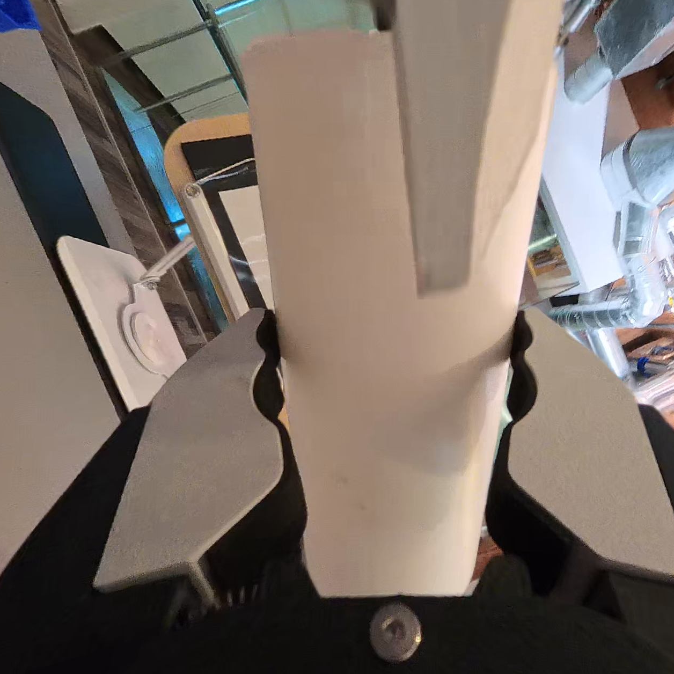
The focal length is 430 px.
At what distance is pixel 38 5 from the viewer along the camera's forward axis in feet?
8.93

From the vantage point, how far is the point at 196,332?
2.82 metres

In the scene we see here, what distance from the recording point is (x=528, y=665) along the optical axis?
1.77 inches

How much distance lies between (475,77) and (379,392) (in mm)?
82

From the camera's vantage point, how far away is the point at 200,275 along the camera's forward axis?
329.5 centimetres

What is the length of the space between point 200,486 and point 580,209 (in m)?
3.15

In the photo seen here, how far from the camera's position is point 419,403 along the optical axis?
0.11 meters

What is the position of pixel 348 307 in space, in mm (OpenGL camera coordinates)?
(4, 7, -101)

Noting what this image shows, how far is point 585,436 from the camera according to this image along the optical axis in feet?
0.24

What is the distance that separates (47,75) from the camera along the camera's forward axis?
22.84 inches

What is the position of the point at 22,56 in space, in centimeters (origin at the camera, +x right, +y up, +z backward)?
(-34.2, 31.3, -54.1)

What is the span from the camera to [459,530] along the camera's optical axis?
13.3cm

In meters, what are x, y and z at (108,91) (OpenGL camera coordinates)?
(-1.497, 1.663, -3.193)

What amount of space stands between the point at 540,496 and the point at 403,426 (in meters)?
0.05

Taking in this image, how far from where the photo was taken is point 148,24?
359.1 centimetres
